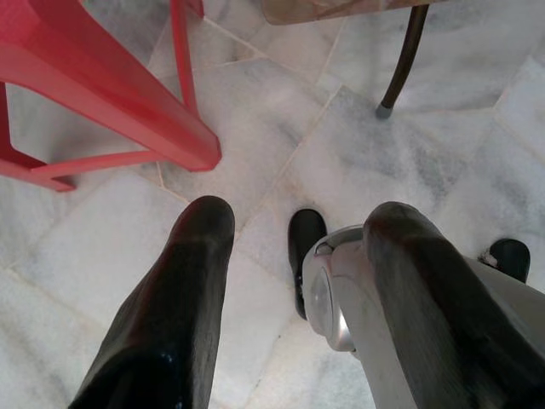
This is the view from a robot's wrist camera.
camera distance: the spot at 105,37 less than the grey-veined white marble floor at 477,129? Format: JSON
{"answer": true}
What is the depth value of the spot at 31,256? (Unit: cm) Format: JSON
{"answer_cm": 66.0}
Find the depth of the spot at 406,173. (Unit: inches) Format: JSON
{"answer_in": 24.7}
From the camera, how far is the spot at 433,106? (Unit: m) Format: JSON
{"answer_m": 0.625}
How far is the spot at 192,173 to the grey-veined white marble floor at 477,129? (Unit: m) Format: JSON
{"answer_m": 0.532}
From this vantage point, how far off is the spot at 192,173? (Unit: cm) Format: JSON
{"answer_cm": 64.8}
